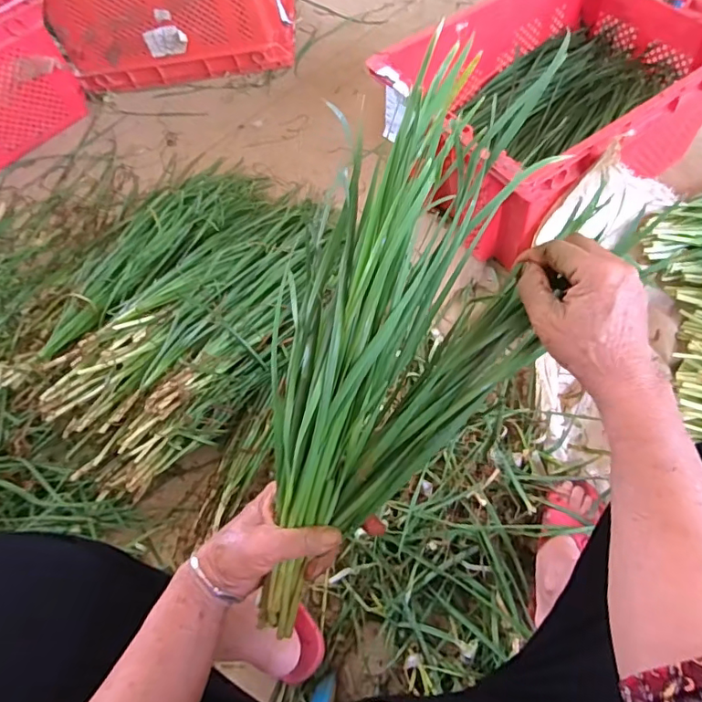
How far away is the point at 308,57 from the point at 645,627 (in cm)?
159.3

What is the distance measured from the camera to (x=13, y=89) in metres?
1.333

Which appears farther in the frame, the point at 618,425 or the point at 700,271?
the point at 700,271

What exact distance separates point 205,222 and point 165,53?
656 mm

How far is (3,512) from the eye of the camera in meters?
0.949

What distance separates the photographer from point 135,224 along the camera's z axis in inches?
44.55

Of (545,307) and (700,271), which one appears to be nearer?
(545,307)

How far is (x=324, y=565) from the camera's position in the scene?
0.454 meters

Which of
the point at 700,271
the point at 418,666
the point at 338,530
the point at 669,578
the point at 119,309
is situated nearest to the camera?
the point at 669,578

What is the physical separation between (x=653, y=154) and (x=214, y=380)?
0.966 metres

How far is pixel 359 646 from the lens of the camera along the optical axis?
2.559ft

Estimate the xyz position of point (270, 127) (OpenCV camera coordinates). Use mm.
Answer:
(-209, -602, 1347)

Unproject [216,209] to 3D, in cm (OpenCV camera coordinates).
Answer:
(-29.2, -32.0, 115.1)

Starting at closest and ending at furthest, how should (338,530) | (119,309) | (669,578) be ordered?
(669,578)
(338,530)
(119,309)

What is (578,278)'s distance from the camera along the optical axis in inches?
13.41

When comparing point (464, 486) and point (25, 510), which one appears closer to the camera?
point (464, 486)

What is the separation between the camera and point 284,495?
1.415ft

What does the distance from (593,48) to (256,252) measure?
2.861ft

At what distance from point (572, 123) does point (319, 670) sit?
3.492ft

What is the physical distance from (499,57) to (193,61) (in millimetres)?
881

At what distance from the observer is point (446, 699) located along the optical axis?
0.426 meters

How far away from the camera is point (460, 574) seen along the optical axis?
2.540 feet

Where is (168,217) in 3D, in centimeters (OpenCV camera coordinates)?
(-38.8, -29.4, 112.9)
